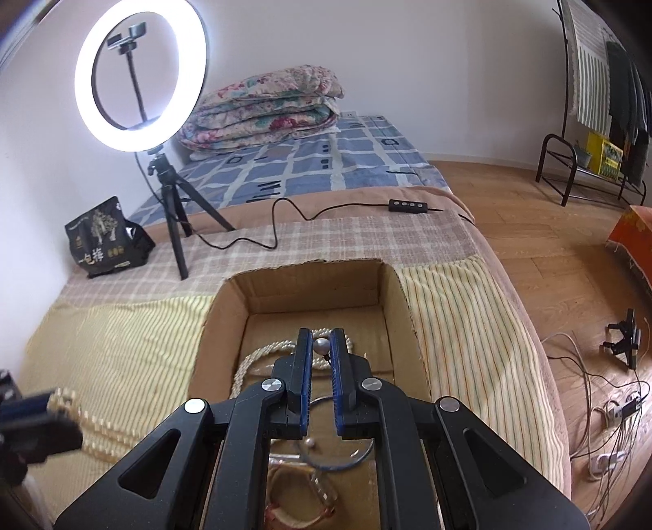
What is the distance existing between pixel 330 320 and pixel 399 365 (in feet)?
0.30

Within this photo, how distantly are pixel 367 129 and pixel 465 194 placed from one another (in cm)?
57.7

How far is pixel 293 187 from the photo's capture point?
57.5 cm

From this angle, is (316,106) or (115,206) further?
(316,106)

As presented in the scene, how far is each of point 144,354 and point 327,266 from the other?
268 mm

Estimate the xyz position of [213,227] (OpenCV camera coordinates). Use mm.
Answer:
(-214, -86, 463)

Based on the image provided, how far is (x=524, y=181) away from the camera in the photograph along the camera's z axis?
114.6 cm

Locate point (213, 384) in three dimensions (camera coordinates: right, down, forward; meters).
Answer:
(-0.095, 0.100, 0.191)

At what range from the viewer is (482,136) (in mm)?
1225

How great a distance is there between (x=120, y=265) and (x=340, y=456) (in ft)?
1.73

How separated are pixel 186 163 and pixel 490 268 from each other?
127.7 cm

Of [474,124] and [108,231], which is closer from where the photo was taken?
[108,231]

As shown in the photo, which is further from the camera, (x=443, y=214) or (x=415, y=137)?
(x=415, y=137)

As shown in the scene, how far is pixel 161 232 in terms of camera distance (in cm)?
49.7

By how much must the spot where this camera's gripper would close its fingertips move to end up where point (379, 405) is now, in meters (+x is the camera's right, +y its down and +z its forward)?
(0.017, 0.005, -0.060)

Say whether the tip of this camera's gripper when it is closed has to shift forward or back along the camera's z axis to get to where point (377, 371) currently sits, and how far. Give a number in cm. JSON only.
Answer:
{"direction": "forward", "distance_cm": 8.4}

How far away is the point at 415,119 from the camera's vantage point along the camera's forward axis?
1.24 m

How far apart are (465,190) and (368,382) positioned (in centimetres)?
132.8

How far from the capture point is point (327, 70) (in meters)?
0.86

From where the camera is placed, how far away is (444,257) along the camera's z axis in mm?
313

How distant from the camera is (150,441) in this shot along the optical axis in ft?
0.14

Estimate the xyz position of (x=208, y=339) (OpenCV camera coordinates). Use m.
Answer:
(-0.100, 0.061, 0.203)

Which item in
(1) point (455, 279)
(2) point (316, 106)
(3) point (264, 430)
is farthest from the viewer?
(2) point (316, 106)

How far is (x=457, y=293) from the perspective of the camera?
0.26 metres

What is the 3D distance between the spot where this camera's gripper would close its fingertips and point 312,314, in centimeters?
14.3

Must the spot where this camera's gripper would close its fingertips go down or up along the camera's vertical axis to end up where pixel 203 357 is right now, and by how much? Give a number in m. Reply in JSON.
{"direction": "down", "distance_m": 0.038}

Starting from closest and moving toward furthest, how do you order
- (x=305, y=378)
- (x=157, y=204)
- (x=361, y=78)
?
(x=305, y=378) → (x=157, y=204) → (x=361, y=78)
